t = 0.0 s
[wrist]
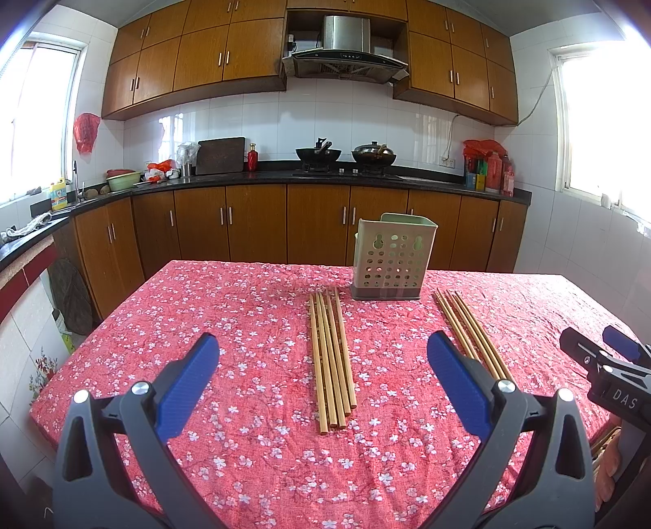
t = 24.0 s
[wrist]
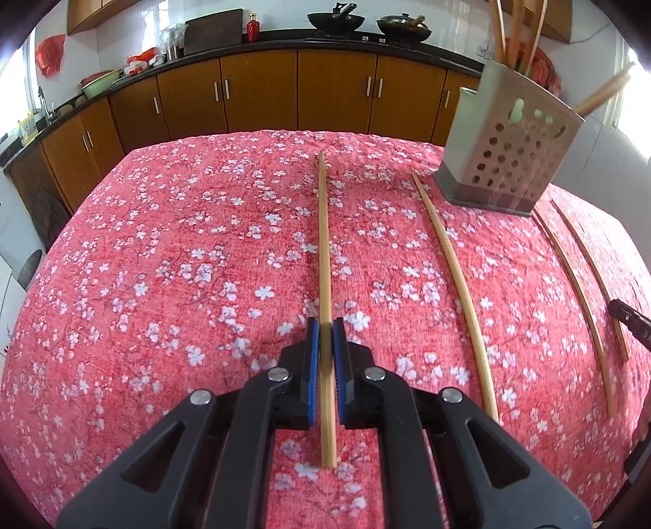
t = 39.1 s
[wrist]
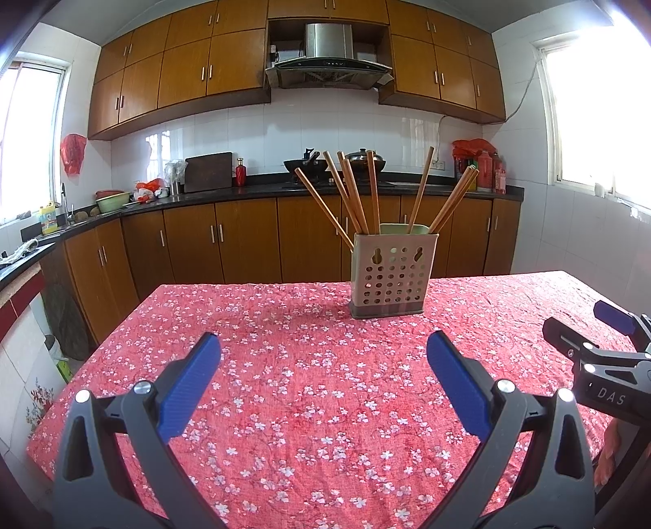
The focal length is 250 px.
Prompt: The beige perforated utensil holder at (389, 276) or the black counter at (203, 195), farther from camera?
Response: the black counter

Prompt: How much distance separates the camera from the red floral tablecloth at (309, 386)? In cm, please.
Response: around 27.0 centimeters

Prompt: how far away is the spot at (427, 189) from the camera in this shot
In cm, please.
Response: around 157.5 centimeters

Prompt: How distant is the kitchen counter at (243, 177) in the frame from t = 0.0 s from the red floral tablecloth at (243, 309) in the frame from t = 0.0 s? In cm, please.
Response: around 132.8 centimeters

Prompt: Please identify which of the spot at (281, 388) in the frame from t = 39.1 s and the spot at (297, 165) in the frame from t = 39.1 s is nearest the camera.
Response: the spot at (281, 388) in the frame from t = 39.1 s

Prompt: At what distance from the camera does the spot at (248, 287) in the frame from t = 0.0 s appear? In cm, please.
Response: around 46.2 centimeters

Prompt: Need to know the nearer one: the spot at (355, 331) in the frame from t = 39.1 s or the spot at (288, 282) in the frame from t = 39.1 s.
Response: the spot at (355, 331) in the frame from t = 39.1 s

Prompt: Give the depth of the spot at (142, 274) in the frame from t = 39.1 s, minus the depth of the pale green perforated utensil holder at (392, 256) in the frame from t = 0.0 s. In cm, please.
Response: 105.8 centimeters

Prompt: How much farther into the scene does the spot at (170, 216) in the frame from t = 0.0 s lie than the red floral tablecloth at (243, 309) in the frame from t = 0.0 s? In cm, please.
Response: around 104.1 centimeters

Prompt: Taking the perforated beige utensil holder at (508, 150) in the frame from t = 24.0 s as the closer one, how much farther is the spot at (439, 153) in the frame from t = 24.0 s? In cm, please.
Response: around 12.2 centimeters

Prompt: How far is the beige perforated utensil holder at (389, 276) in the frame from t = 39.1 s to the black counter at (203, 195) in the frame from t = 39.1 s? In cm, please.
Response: around 152.5 centimeters

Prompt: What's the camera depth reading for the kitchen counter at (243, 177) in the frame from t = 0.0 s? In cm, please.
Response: around 148.5 centimeters

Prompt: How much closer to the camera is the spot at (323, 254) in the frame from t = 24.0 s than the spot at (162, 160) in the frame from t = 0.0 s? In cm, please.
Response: 161.5 centimeters

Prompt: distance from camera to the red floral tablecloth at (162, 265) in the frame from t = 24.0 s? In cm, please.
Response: around 15.2 centimeters

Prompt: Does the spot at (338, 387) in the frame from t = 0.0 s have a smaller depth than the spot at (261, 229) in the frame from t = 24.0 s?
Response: no

